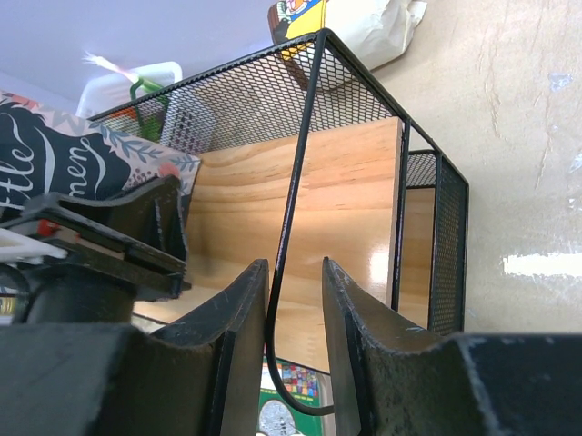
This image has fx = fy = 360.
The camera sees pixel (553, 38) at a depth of 313 mm.
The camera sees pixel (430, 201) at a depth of 338 mm.
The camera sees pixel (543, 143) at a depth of 304 mm.
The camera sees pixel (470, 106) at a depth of 346 mm.
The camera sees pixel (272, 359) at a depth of 134 mm.
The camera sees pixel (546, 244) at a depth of 291 mm.
